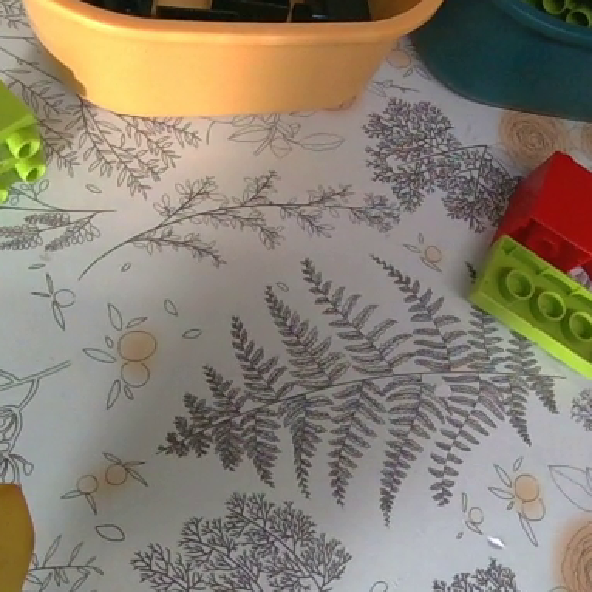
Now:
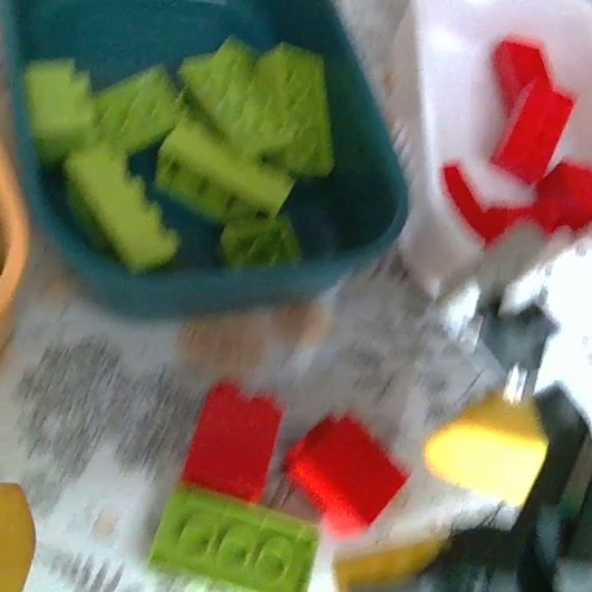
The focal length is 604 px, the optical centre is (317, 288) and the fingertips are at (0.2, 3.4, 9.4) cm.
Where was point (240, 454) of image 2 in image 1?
[577, 216]
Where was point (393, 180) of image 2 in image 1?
out of view
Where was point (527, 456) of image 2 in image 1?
out of view
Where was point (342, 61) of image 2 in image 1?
out of view
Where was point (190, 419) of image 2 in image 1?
[507, 194]
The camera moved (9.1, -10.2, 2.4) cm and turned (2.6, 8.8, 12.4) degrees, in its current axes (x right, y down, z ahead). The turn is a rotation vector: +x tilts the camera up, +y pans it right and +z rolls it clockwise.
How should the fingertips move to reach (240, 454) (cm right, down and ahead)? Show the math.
Same point in image 1: (577, 216)
Lens distortion: small
Without the rotation = (577, 216) rotated by (-2.6, -8.8, -12.4) degrees = (456, 205)
Parallax in y = 205 − 454 = -249 px
Pixels from centre = 205 − 288 = -83 px
Depth = (focal length × move down − pixels from centre × move ahead) / parallax = (604 × (-10.2) − (-83) × 2.4) / (-249) = (-6160.8 − (-199.2)) / (-249) = -5961.6 / (-249) = 23.9 cm
Right of the camera = (x − centre x) × depth / focal length = (240 − 317) × 23.9 / 604 = -3.0 cm
Down from the camera = (y − centre y) × depth / focal length = (454 − 288) × 23.9 / 604 = 6.6 cm
Offset = (right, down, depth) − fingertips = (-3.0, 6.6, 23.9) − (0.2, 3.4, 9.4) = (-3.2, 3.2, 14.5) cm
Would closing now pinch that exact spot? no
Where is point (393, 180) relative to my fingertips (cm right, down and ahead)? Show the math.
Same point in image 1: out of view, so can't triangulate
Depth ≈ 28.1 cm
Right of the camera = (x − centre x) × depth / focal length = (393 − 317) × 28.1 / 604 = 3.5 cm
Down from the camera = (y − centre y) × depth / focal length = (180 − 288) × 28.1 / 604 = -5.0 cm
Offset = (right, down, depth) − fingertips = (3.5, -5.0, 28.1) − (0.2, 3.4, 9.4) = (3.3, -8.4, 18.7) cm
Would closing now pinch that exact spot? no
